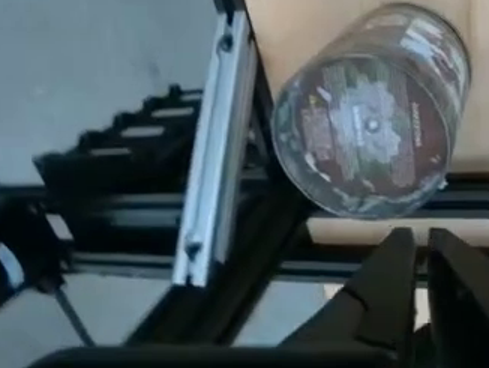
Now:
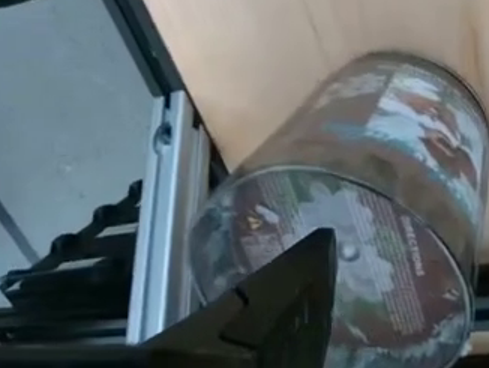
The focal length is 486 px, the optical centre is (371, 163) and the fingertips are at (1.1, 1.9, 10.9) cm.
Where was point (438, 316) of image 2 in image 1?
[424, 174]
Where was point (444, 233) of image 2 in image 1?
[442, 110]
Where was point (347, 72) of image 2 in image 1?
[380, 13]
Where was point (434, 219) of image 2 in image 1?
[438, 99]
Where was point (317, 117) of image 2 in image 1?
[365, 34]
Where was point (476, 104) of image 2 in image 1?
[463, 47]
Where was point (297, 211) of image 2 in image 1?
[345, 93]
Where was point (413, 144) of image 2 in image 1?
[427, 58]
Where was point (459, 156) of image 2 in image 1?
[452, 74]
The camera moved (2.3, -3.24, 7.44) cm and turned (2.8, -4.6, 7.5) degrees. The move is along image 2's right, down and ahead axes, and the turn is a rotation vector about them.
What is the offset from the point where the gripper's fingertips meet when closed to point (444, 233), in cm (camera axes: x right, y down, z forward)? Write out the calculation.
Match in image 1: (442, 110)
Lens distortion: small
Without the rotation = (442, 110) rotated by (-2.8, 4.6, -7.5) degrees = (476, 122)
Parallax in y = 122 - 233 = -111 px
Pixels from centre = 122 - 163 = -41 px
Depth = (focal length * move down - pixels from centre * move ahead) / parallax = (486 * (-3.24) - (-41) * 7.44) / (-111) = (-1574.64 - (-305.04)) / (-111) = -1269.6 / (-111) = 11.4 cm
Right of the camera = (x - centre x) * depth / focal length = (444 - 371) * 11.4 / 486 = 1.7 cm
Down from the camera = (y - centre y) * depth / focal length = (233 - 163) * 11.4 / 486 = 1.6 cm
From the fingertips = (right, down, depth) - fingertips = (1.7, 1.6, 11.4) - (1.1, 1.9, 10.9) = (0.6, -0.3, 0.5) cm
Would closing now pinch that exact spot? maybe
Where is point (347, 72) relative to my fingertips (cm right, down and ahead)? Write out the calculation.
Match in image 1: (380, 13)
Lens distortion: small
Without the rotation = (380, 13) rotated by (-2.8, 4.6, -7.5) degrees = (401, 36)
Parallax in x = 401 - 347 = 54 px
Pixels from centre = 401 - 371 = 30 px
Depth = (focal length * move right - pixels from centre * move ahead) / parallax = (486 * 2.3 - 30 * 7.44) / 54 = (1117.8 - 223.2) / 54 = 894.6 / 54 = 16.6 cm
Right of the camera = (x - centre x) * depth / focal length = (347 - 371) * 16.6 / 486 = -0.8 cm
Down from the camera = (y - centre y) * depth / focal length = (72 - 163) * 16.6 / 486 = -3.1 cm
From the fingertips = (right, down, depth) - fingertips = (-0.8, -3.1, 16.6) - (1.1, 1.9, 10.9) = (-1.9, -5.0, 5.7) cm
Would closing now pinch that exact spot? no
